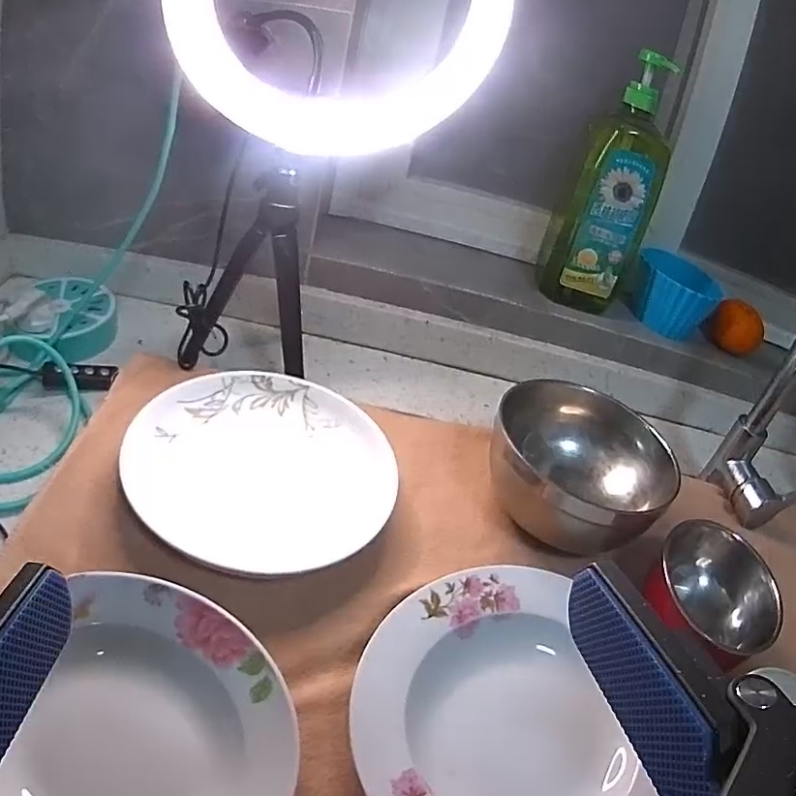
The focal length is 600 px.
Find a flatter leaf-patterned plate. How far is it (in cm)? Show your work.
Pixel: (256, 472)
Opposite edges: (121, 446), (395, 501)
Size in the image = √((395 - 121)² + (501 - 446)²) = 279 px
Physical size ≈ 17.6 cm
Distance = focal length · physical size / size in the image = 600 · 17.6 / 279 = 37.8 cm
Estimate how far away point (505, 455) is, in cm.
36.7
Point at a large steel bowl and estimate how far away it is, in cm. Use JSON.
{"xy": [581, 464], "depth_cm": 41.6}
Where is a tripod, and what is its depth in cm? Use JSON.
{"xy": [288, 253], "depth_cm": 44.8}
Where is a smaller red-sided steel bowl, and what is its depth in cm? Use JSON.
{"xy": [719, 587], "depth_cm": 33.9}
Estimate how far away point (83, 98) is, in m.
0.501
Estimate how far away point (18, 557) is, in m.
0.307
